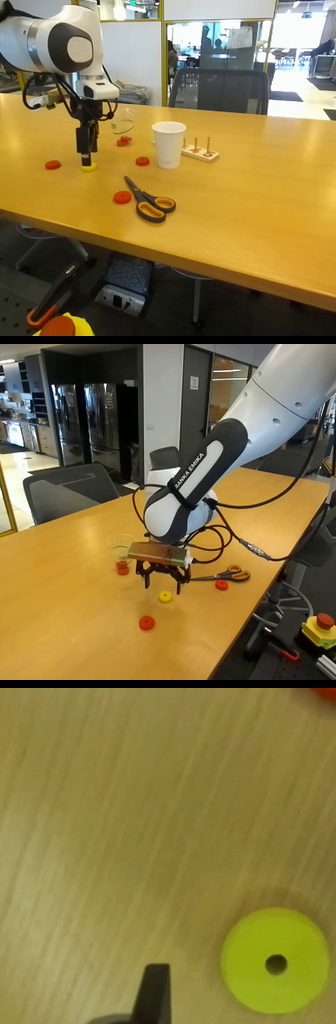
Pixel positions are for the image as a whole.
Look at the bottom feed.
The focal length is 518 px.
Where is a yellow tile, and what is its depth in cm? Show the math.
Location: (277, 989)
Edges: (220, 960), (330, 960)
Size in pixels = 330 - 220 = 110 px
True size ≈ 3.6 cm
Distance = focal length × true size / size in pixels = 518 × 3.6 / 110 = 17.0 cm
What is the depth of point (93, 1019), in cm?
18.9
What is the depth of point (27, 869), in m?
0.177
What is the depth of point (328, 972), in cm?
18.4
